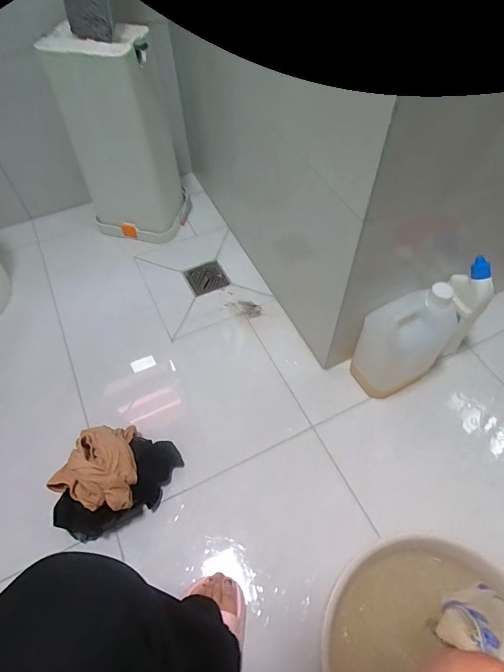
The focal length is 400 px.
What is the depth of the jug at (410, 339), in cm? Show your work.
Opposite edges: (350, 371), (457, 312)
Actual span ≈ 23.0 cm
Apparent span = sqrt((457 - 350)^2 + (371 - 312)^2) = 122 px
Distance = focal length * actual span / apparent span = 400 * 23.0 / 122 = 75.4 cm
